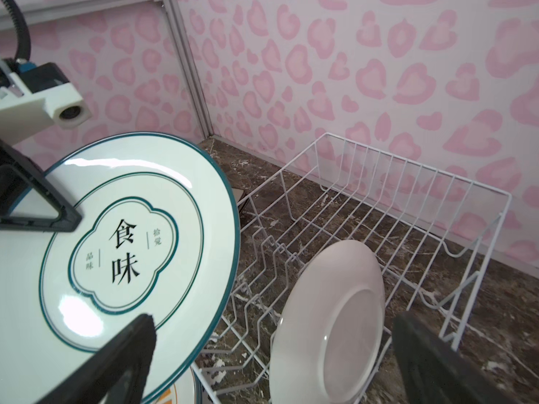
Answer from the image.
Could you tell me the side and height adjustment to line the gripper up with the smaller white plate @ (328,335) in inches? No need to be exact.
2 in right; 5 in down
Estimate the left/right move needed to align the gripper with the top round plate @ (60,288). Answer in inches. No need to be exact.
6 in left
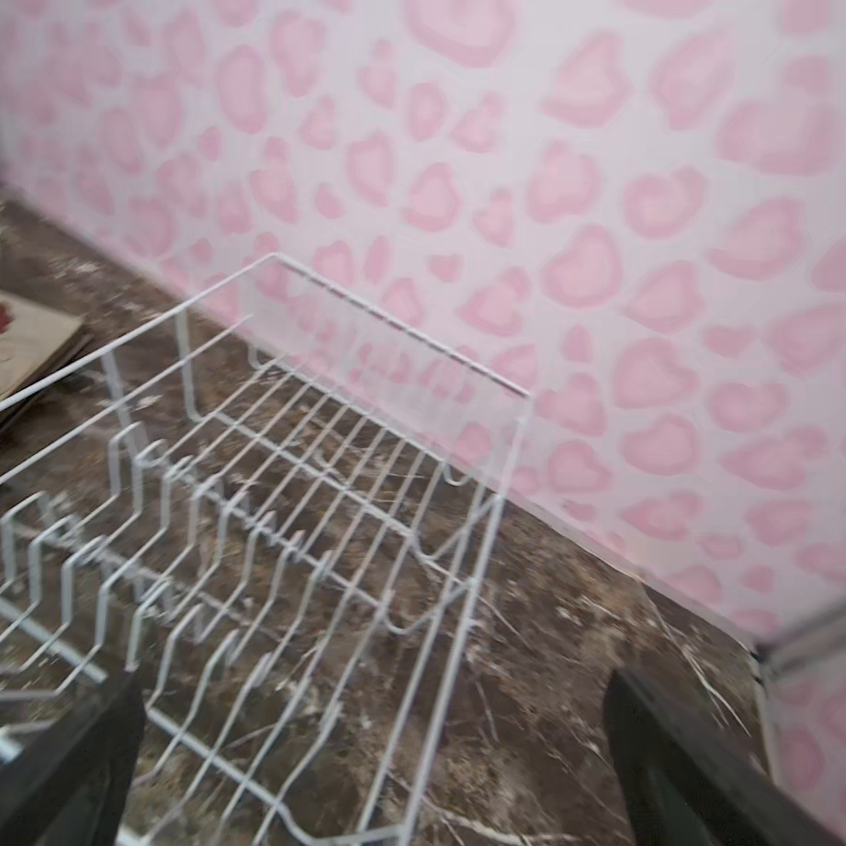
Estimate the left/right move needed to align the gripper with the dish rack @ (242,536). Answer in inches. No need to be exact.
5 in left
